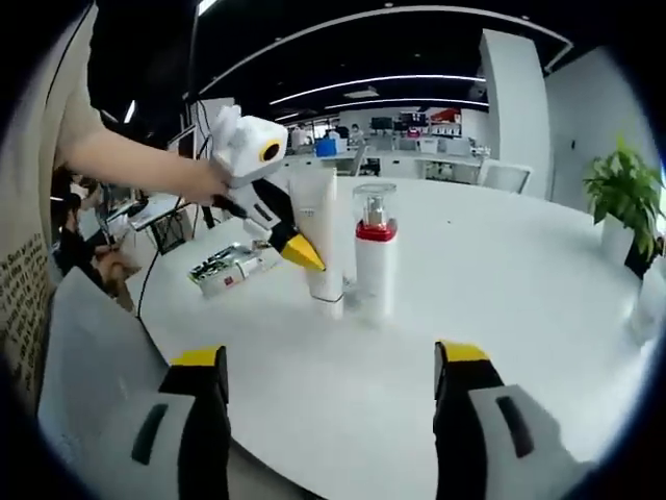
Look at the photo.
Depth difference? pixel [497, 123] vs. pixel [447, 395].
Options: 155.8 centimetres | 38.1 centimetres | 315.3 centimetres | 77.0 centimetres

155.8 centimetres

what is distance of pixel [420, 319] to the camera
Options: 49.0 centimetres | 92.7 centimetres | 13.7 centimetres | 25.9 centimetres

25.9 centimetres

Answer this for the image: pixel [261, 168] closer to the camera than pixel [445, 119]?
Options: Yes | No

Yes

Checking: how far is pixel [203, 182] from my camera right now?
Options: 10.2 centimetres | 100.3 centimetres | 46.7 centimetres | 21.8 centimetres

21.8 centimetres

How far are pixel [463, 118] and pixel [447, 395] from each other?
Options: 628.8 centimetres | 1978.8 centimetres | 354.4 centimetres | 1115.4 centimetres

628.8 centimetres

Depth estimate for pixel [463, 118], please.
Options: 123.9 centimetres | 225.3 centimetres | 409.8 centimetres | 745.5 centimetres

409.8 centimetres

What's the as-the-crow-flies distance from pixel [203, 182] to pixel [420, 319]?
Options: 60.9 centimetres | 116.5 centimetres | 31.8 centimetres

31.8 centimetres

